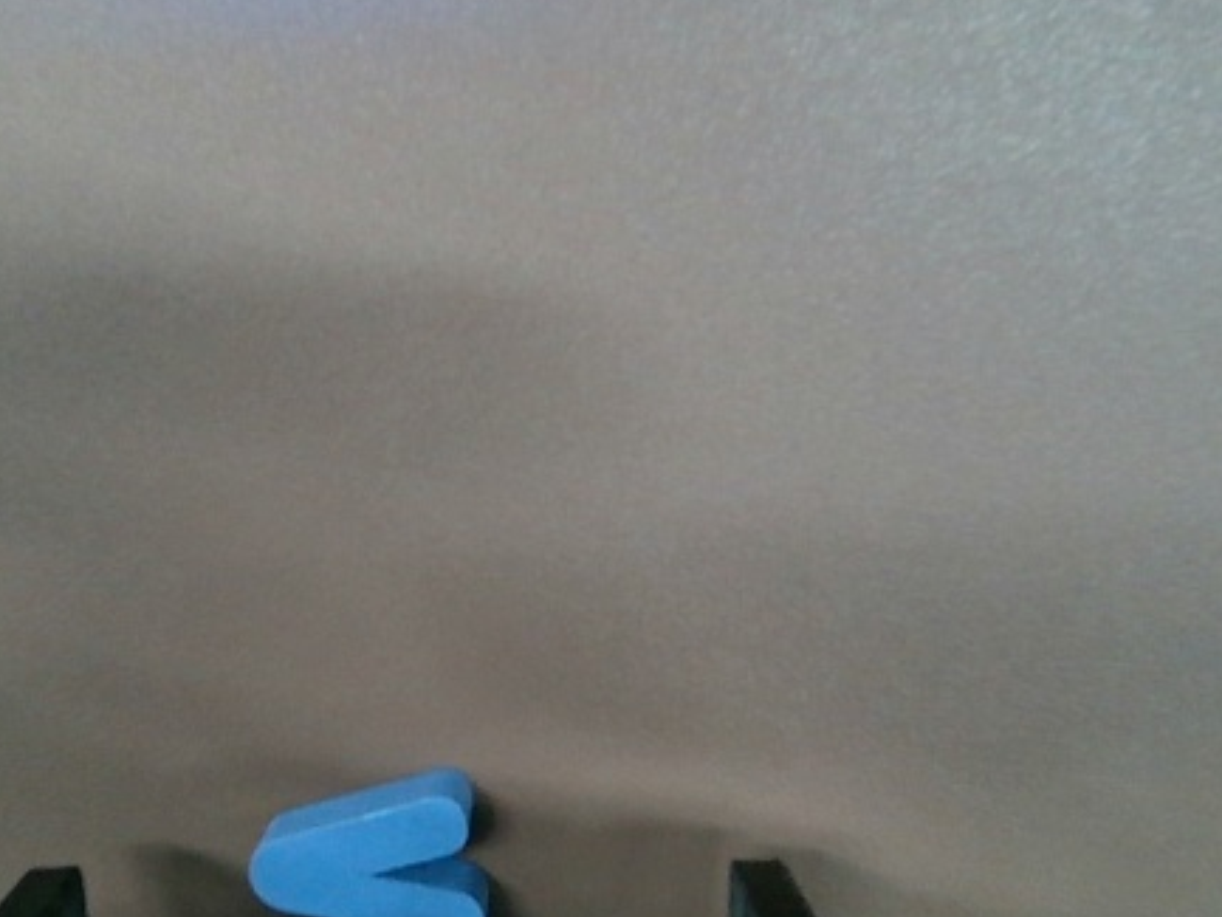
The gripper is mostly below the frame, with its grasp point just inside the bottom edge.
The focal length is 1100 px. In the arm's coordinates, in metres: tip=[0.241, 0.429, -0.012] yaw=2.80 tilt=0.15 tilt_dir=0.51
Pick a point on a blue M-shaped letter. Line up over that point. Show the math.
Blue M-shaped letter: pixel (388, 909)
Going straight down, the gripper lands at: (410, 878)
Offset right in the image ≈ 0.000 m
Offset up in the image ≈ 0.004 m
Image right, in the arm's axes = (cos(yaw), sin(yaw)) = (cos(2.80), sin(2.80)) = (-0.942, 0.335)
Image up, in the arm's axes = (-sin(yaw), cos(yaw)) = (-0.335, -0.942)
Move = offset right × image right + offset up × image up = 0.000 × (-0.942, 0.335) + 0.004 × (-0.335, -0.942) = (-0.001, -0.004) m
Target = tip + move = (0.241, 0.429) + (-0.001, -0.004) = (0.240, 0.425) m
Length of the move = √((-0.001)² + (-0.004)²) = 0.004 m
Lined up before moving (within 0.02 m)? 0.004 < 0.02, so yes
